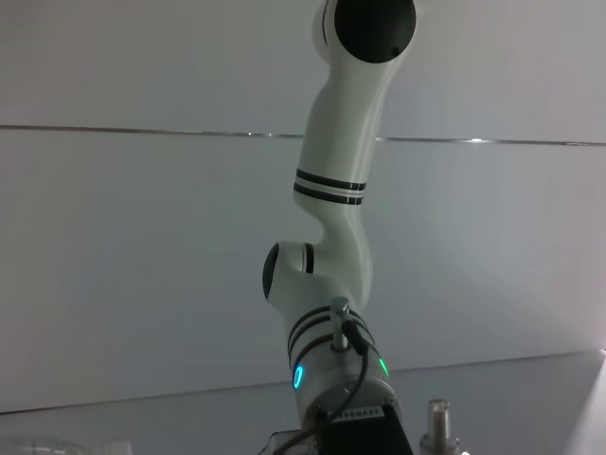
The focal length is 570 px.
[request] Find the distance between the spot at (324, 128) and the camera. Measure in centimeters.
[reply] The spot at (324, 128) sits about 44.7 cm away.
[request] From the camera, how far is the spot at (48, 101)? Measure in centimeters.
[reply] Somewhere near 71.8 cm.
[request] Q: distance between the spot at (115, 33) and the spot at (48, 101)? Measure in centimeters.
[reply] Approximately 11.8 cm.
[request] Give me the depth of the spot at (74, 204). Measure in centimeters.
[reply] 76.9 cm or so.
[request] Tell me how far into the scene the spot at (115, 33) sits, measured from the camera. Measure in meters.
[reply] 0.714 m.
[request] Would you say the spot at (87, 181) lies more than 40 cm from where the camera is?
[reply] Yes
